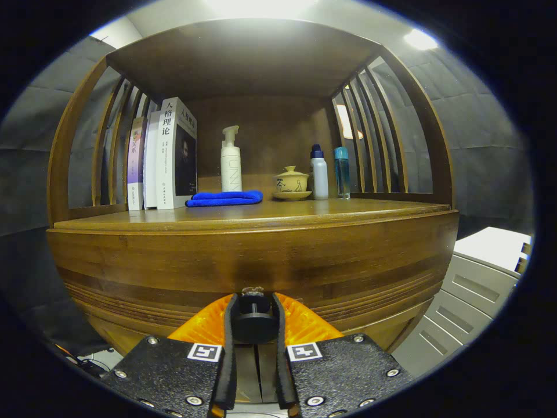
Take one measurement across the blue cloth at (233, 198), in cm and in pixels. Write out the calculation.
True span ≈ 14.2 cm
Edges: (187, 200), (262, 197)
Span in the image = √((262 − 187)² + (200 − 197)²) = 75 px
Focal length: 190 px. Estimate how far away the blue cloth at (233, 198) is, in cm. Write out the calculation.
Distance = focal length × true span / span in the image = 190 × 14.2 / 75 = 36.0 cm
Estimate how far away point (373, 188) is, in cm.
34.4
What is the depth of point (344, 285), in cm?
14.8
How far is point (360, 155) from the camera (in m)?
0.38
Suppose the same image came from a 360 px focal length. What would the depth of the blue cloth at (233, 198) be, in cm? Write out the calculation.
Distance = focal length × true span / span in the image = 360 × 14.2 / 75 = 68.2 cm
